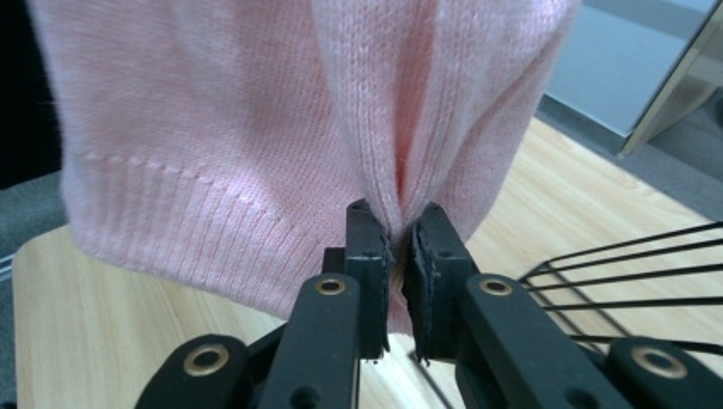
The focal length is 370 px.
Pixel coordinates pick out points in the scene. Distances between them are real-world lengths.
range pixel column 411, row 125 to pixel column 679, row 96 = 157.2 centimeters
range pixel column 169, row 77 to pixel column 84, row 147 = 3.5 centimeters
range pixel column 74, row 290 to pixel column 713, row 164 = 176.1 centimeters
